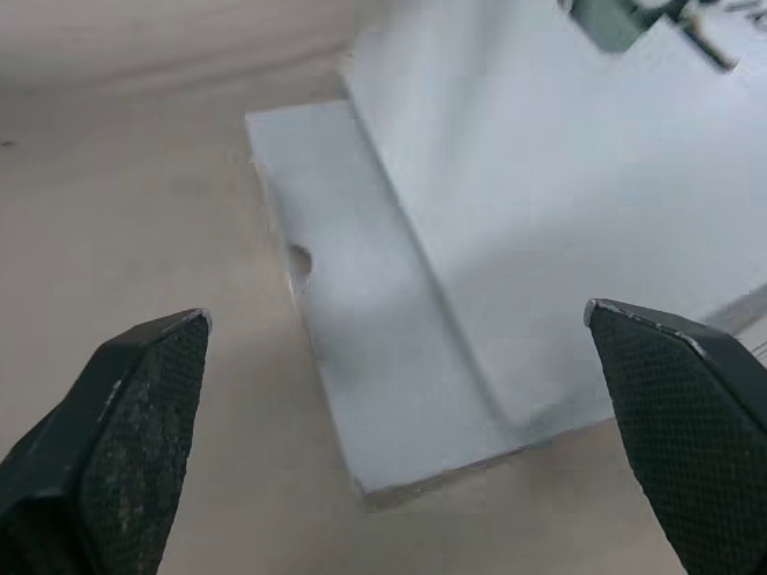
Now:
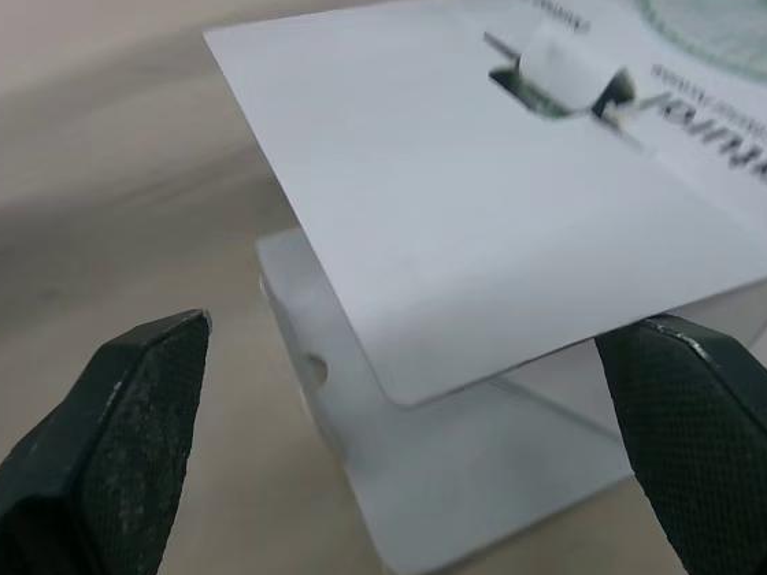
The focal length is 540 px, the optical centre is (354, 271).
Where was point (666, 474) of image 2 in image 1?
on the gripper
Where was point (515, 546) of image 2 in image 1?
[493, 473]
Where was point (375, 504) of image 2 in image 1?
[350, 412]
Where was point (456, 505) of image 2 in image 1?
[436, 424]
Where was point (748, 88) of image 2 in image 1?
out of view
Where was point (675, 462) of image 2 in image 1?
on the gripper
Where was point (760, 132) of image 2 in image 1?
out of view
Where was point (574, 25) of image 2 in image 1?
out of view
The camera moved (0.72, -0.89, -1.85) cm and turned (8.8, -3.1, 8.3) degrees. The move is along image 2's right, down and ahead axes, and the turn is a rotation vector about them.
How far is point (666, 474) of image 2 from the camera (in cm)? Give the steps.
In image 1: it moves with the camera, so can't triangulate
Depth ~ 7.6 cm
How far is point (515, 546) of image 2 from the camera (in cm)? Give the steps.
In image 1: (493, 473)
Lens distortion: small
With the camera's turn undone = (493, 473) rotated by (-8.8, 3.1, -8.3) degrees = (573, 551)
Shift in x = 573 - 515 = 58 px
Pixels from centre = 573 - 354 = 219 px
Depth = (focal length * move right - pixels from centre * move ahead) / shift = (540 * 0.72 - 219 * (-1.85)) / 58 = (388.8 - (-405.15)) / 58 = 793.95 / 58 = 13.7 cm
